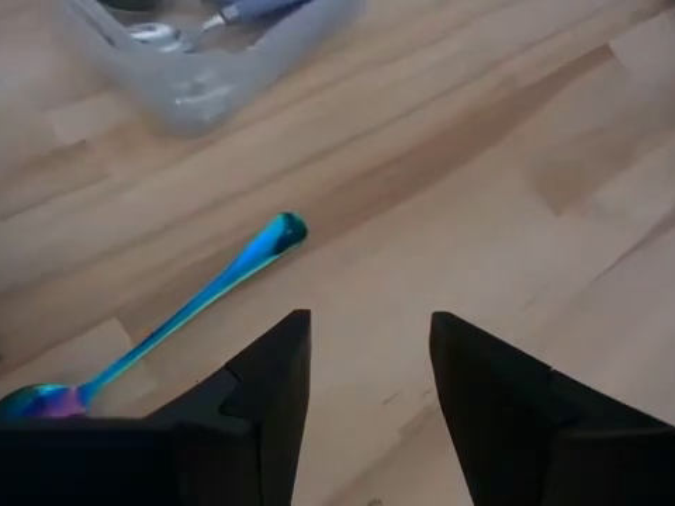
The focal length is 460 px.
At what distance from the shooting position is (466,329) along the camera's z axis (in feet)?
0.305

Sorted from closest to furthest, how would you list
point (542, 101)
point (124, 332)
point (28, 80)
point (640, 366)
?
point (124, 332) → point (28, 80) → point (640, 366) → point (542, 101)

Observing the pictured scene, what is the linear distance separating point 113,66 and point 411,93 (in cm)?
18.7

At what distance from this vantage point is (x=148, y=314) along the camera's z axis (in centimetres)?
22.9

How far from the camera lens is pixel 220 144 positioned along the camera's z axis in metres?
0.265

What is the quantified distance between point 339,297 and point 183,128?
0.132m

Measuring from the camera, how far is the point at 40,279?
221 mm

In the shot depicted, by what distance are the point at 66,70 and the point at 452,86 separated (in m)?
0.244

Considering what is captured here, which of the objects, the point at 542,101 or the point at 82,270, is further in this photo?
the point at 542,101

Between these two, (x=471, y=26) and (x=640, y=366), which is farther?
(x=471, y=26)

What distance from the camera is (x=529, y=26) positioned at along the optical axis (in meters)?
0.360

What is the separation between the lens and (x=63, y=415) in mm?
198

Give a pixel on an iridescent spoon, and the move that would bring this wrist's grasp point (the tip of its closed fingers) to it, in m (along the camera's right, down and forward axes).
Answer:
(165, 331), offset (-0.097, 0.019, 0.119)

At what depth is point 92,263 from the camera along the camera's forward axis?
0.752ft

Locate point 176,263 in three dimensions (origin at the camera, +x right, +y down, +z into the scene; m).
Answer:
(-0.085, 0.006, 0.240)

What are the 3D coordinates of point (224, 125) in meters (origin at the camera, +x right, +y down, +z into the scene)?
(-0.067, -0.075, 0.270)

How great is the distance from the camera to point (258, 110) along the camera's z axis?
0.912ft

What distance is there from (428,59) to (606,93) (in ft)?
0.508
